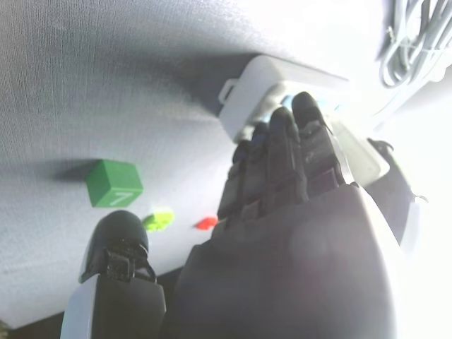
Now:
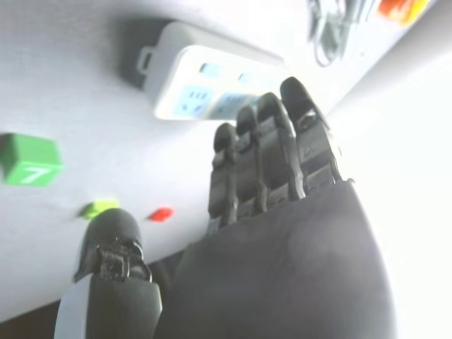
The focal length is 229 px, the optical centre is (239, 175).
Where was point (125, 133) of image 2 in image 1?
[193, 154]
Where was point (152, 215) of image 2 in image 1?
[198, 224]
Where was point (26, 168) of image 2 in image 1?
[114, 193]
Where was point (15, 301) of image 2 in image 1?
[68, 298]
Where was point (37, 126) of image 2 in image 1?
[122, 152]
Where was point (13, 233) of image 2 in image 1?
[80, 241]
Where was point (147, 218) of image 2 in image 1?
[193, 227]
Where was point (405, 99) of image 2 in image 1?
out of view
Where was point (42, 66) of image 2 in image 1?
[138, 101]
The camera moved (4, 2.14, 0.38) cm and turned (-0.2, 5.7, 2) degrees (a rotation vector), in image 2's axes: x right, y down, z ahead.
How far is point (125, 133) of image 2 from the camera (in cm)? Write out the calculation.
Match in image 1: (193, 154)
Lens distortion: small
With the camera's turn undone = (193, 154) rotated by (0.2, -5.7, -2) degrees = (168, 155)
Shift in x = 168 - 125 = 43 px
Pixels from centre = 168 - 239 = -71 px
Depth = (focal length · move right - pixels from centre · move ahead) / shift = (229 · 4 - (-71) · 0.38) / 43 = (916 - (-26.98)) / 43 = 942.98 / 43 = 21.9 cm
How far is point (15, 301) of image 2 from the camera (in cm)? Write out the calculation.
Match in image 1: (68, 298)
Lens distortion: too large to triangulate
Estimated depth ≈ 40.9 cm
